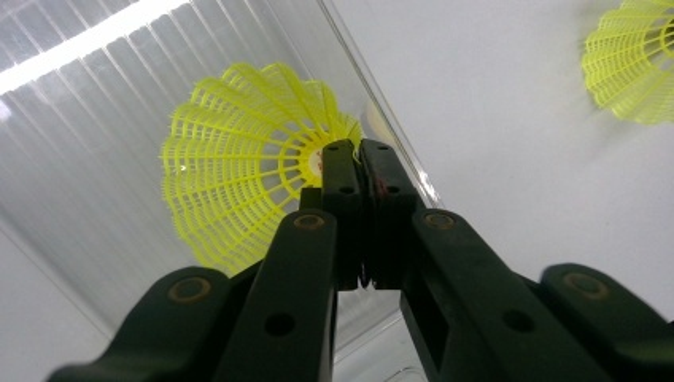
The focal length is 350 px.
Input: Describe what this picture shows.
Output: A black gripper reaches over a yellow shuttlecock by a clear ribbed plastic container, with another yellow shuttlecock partly in view on a pale surface.
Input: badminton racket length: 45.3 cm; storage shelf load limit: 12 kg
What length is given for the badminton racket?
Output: The badminton racket's length is given as 45.3 cm.
Input: Next, the distance between the point at 434,365 and the point at 355,241. [inches]
Output: 1.3 inches
Input: Is the separation between the skirt located at 239,167 and the camera under 10 inches? Yes or no?
Output: Yes
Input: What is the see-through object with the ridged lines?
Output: A clear plastic tray.
Input: How far off is the ribbed tray floor located at 88,88 from the skirt located at 239,167 in inches?
Output: 2.8 inches
Input: Is the ribbed tray floor located at 88,88 farther from the camera than the point at 434,365, or is it the other way around?
Output: The ribbed tray floor located at 88,88
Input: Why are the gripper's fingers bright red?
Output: They aren't red; they're black.
